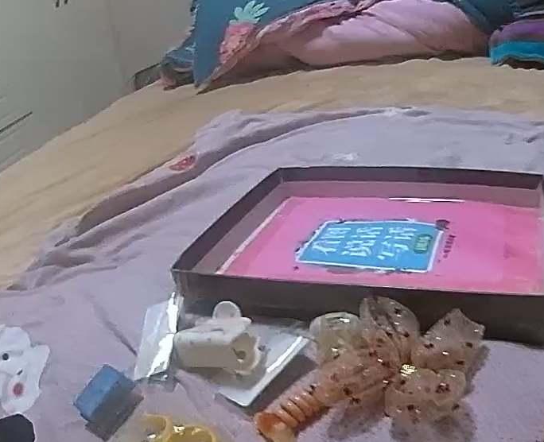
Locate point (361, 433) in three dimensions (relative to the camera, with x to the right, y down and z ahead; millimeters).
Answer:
(51, 125, 264)

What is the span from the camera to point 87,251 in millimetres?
581

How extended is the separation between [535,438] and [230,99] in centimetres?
120.2

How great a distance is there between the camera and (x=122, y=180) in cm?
86.5

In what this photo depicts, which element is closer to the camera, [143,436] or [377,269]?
[143,436]

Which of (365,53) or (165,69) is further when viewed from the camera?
(165,69)

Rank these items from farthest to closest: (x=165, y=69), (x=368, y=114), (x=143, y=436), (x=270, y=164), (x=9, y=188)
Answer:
(x=165, y=69) > (x=9, y=188) > (x=368, y=114) > (x=270, y=164) > (x=143, y=436)

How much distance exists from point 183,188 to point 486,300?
1.422 ft

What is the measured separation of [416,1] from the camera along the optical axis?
1344 millimetres

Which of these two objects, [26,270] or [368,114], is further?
[368,114]

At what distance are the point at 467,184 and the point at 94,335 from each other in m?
0.403

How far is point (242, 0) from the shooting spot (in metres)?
1.479

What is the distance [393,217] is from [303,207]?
11.1 cm

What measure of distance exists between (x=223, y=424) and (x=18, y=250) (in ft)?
1.866

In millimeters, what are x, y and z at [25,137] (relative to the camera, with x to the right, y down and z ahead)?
(-1355, -524, 2412)

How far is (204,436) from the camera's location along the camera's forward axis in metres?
0.283

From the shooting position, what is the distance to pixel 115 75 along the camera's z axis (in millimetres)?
2973

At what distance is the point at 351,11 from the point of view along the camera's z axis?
55.24 inches

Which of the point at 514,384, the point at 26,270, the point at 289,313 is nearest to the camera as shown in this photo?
the point at 514,384

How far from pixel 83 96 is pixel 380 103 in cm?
232.9

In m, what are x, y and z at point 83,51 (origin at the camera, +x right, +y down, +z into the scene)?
(-1.171, -1.075, 2.715)

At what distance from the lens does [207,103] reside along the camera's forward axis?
133.1 cm

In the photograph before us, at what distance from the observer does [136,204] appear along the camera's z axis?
2.166ft
